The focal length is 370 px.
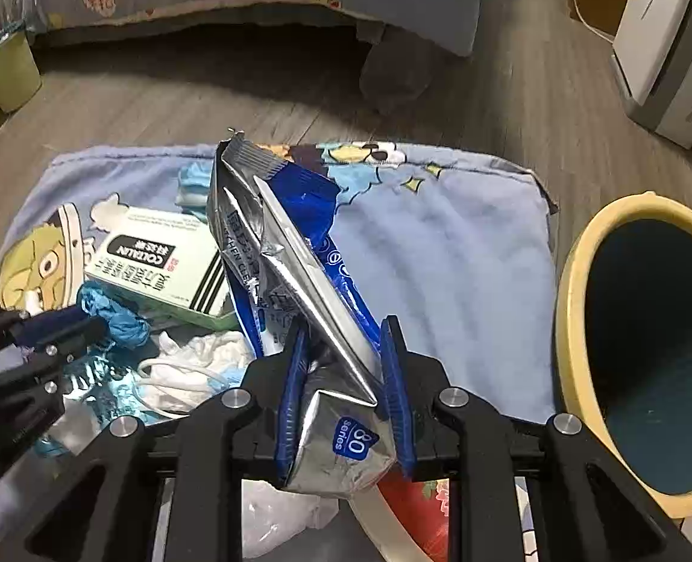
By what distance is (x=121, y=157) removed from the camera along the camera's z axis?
30.7 cm

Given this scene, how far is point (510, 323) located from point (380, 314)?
0.085 m

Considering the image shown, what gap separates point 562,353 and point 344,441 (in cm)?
15.6

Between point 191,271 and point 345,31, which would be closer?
point 191,271

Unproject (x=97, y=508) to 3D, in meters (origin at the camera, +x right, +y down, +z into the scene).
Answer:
(-0.044, 0.043, 0.046)

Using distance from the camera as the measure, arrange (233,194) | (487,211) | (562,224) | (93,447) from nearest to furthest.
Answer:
(93,447) → (233,194) → (487,211) → (562,224)

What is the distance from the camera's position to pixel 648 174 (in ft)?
1.936

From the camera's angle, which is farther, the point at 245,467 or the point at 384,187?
the point at 384,187

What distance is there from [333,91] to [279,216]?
0.677m

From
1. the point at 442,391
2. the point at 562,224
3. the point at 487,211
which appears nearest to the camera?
the point at 442,391

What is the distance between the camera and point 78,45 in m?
0.939

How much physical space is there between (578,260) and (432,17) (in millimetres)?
467

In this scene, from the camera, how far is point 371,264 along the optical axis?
25.1 centimetres

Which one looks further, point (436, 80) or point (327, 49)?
point (327, 49)

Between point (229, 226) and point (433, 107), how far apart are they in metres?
0.658

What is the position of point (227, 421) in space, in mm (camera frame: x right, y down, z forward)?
(-25, 31, 73)

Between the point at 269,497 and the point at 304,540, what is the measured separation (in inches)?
1.85

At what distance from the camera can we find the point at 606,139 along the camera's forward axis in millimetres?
635

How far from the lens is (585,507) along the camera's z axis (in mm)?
47

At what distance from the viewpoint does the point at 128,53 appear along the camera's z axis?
847 mm

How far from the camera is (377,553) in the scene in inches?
6.65

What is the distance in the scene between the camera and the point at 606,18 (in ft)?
2.829

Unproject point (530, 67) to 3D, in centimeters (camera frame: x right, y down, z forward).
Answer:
(48.3, -53.6, 75.3)
